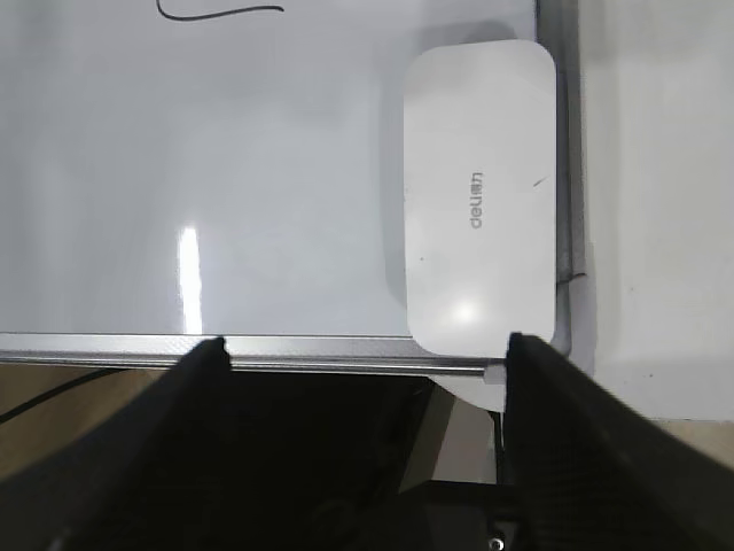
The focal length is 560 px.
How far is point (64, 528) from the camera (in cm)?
6.2
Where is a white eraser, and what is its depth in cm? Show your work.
Position in the image: (483, 195)
Edge pixels: (479, 43), (479, 357)
Apparent size = 357 - 43 = 314 px
Actual size ~ 13.1 cm
Distance = focal length * actual size / apparent size = 560 * 13.1 / 314 = 23.4 cm
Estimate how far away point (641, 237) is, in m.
0.25
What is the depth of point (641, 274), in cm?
25.4
